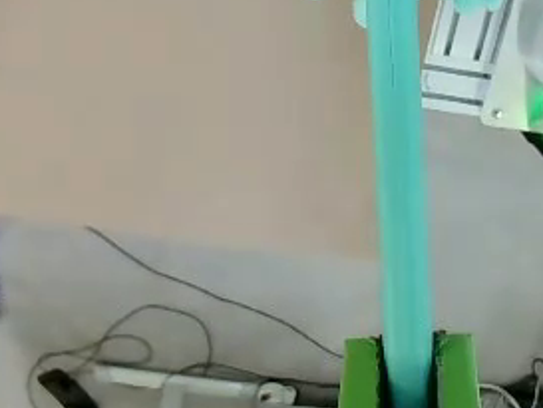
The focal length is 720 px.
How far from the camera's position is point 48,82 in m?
0.547

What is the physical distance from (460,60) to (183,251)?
1.235 meters

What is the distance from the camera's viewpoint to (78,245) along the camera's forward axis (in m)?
1.817

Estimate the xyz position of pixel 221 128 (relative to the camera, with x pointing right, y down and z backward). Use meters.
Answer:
(-0.039, -0.058, -0.562)

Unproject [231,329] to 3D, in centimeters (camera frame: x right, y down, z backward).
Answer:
(-11.1, 33.9, -194.4)

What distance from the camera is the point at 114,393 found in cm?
216.3

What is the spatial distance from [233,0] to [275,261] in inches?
52.22

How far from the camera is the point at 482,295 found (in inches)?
70.14

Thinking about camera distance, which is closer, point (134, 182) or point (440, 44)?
point (134, 182)

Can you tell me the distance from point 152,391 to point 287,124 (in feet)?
5.719

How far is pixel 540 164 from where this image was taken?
153.3cm

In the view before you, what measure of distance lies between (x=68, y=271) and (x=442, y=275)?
971mm

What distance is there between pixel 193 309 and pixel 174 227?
1324mm

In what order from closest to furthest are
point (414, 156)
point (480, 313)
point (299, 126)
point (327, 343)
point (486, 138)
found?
point (414, 156), point (299, 126), point (486, 138), point (480, 313), point (327, 343)

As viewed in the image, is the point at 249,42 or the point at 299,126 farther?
the point at 299,126

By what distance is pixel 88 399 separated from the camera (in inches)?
85.15

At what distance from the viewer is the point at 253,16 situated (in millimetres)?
505

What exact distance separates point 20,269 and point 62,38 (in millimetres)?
1491

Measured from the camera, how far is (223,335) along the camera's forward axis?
1.960 meters

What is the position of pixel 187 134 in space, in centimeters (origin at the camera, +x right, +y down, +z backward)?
(-6.6, -5.4, -56.7)

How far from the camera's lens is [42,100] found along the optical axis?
558 millimetres

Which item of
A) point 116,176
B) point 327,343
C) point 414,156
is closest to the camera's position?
point 414,156

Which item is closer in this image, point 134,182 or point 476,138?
point 134,182
